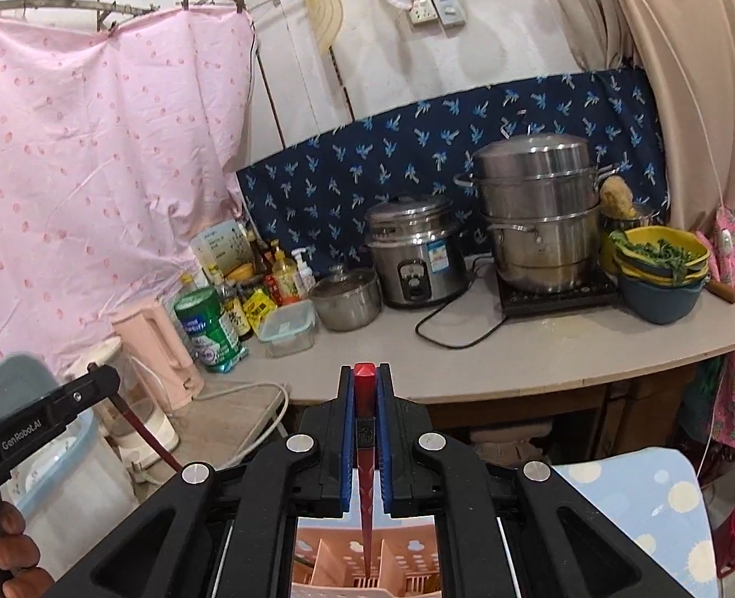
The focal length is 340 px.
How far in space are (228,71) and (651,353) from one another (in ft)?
4.672

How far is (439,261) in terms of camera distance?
796mm

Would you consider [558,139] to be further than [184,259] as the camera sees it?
No

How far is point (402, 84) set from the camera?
0.945m

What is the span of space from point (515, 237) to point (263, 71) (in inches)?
42.42

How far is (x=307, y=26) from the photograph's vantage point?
90.4 cm

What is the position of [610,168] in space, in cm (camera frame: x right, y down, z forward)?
(69.3, -36.8, 72.4)

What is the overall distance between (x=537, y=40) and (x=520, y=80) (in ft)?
0.812

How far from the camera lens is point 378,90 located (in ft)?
3.189

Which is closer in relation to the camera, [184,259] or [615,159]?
[615,159]

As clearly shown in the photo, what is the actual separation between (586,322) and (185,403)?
35.14 inches

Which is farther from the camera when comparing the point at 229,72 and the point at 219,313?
the point at 229,72

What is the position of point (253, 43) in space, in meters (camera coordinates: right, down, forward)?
(-0.431, -0.968, 0.957)

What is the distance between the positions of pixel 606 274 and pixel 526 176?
32.3cm

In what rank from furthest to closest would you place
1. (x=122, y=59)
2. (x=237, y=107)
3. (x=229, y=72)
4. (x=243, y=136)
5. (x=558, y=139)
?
(x=243, y=136) > (x=237, y=107) > (x=229, y=72) > (x=122, y=59) > (x=558, y=139)

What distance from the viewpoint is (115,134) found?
2.121 ft

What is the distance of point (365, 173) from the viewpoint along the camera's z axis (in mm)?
1007

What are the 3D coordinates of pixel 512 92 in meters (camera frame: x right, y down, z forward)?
(0.415, -0.585, 0.768)

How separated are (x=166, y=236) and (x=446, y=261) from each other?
79.7 cm

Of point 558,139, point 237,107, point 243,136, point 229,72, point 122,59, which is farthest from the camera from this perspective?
point 243,136

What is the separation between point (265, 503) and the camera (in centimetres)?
5.6

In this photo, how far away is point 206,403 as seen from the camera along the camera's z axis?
65.5cm

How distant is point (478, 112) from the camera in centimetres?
82.4
